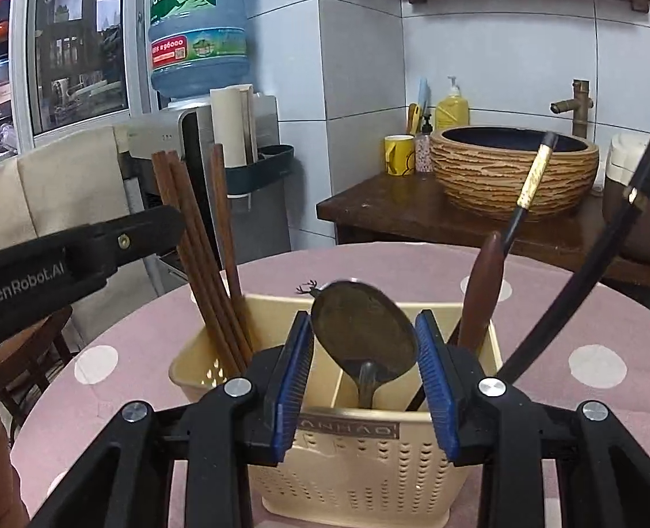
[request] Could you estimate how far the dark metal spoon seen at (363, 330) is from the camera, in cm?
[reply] 12.0
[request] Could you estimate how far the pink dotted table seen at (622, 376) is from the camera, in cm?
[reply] 25.0
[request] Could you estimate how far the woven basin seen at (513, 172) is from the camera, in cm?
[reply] 52.6
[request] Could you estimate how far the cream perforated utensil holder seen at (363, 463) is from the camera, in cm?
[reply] 14.0
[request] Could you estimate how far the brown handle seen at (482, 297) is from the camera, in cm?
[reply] 14.4
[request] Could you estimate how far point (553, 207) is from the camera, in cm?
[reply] 54.6
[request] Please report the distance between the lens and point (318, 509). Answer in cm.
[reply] 19.6
